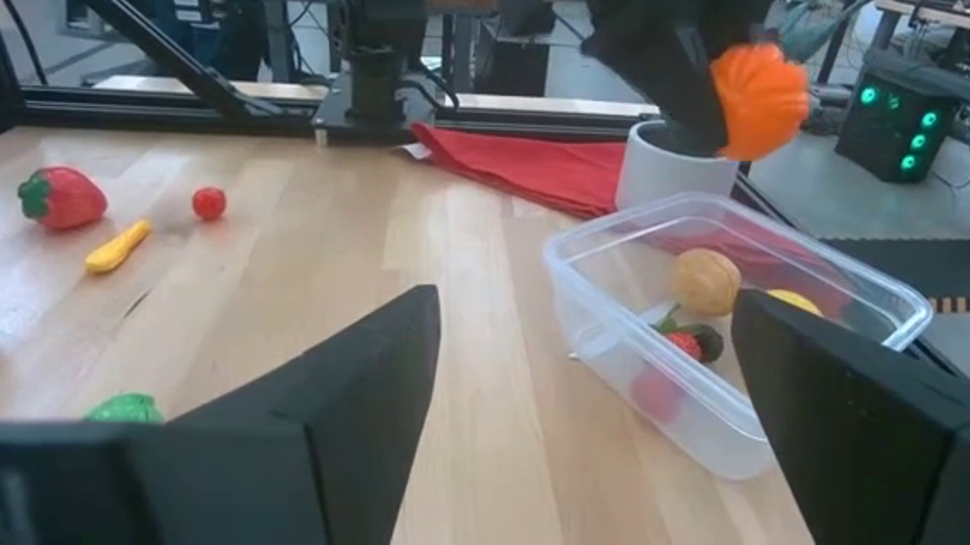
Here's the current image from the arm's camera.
Question: Which side of the small red ball seen at <208, 201> is the inner side, facing the strawberry seen at <62, 196>, in the image, left or right?
A. right
B. left
Answer: B

Question: Suppose I flip the picture like a mirror. Where does the small red ball seen at <208, 201> land relative to the strawberry seen at <62, 196>: right or left?
A. left
B. right
Answer: A

